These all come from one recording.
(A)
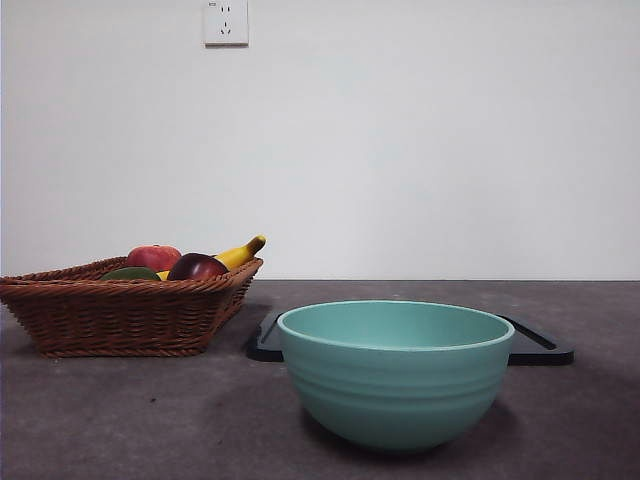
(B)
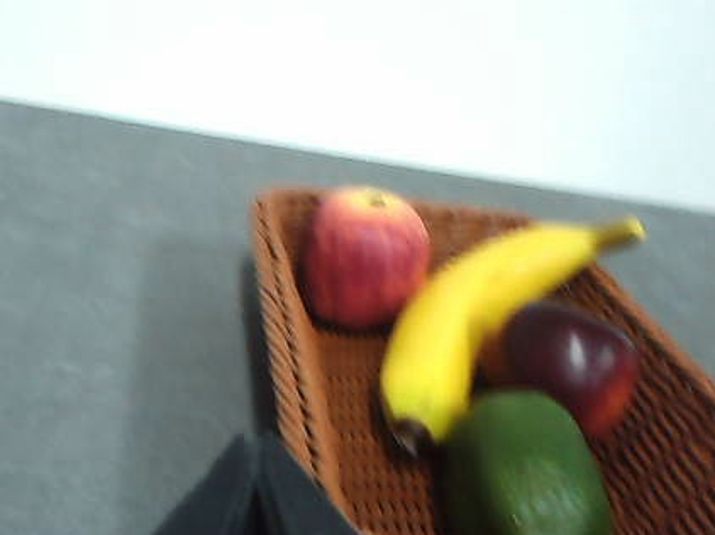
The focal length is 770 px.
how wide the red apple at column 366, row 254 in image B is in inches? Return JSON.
{"estimate_in": 2.6}
